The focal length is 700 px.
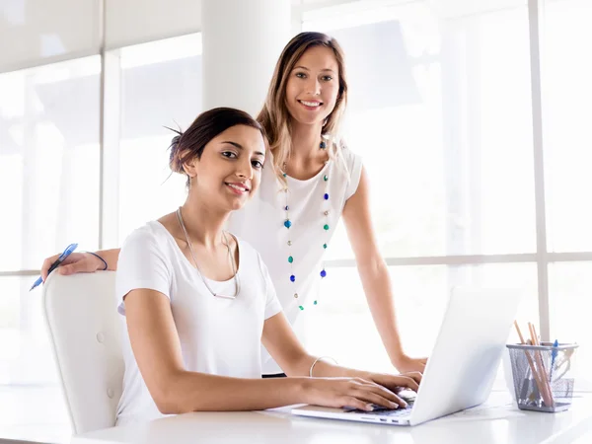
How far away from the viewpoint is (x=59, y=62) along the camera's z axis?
3777 millimetres

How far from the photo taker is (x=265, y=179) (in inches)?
71.1

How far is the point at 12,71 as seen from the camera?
3668 mm

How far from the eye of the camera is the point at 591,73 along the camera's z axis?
274 cm

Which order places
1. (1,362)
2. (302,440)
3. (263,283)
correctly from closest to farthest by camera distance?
(302,440)
(263,283)
(1,362)

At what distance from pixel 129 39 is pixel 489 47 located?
191 centimetres

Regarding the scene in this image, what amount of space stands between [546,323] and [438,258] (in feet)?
1.66

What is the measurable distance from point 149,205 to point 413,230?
4.78 ft

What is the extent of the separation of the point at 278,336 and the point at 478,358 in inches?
18.9

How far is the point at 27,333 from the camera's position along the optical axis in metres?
3.70

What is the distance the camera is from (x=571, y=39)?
2.77 metres

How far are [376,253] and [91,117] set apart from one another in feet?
7.96

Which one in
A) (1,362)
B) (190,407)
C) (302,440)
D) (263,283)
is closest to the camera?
(302,440)

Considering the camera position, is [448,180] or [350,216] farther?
[448,180]

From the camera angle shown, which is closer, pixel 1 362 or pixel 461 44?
pixel 461 44

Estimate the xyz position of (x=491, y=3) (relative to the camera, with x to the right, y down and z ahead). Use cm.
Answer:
(82, -92, 293)

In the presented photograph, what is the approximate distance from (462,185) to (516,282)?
0.47 m

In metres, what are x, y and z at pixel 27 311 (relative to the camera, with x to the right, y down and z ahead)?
(-1.43, 0.48, 3.73)

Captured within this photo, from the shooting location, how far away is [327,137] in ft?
6.24

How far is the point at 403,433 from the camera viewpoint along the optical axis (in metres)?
0.94

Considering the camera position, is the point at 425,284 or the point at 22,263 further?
the point at 22,263

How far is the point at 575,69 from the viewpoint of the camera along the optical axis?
9.05 feet

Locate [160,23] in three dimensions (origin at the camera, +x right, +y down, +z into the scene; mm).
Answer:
(-705, -1034, 3639)
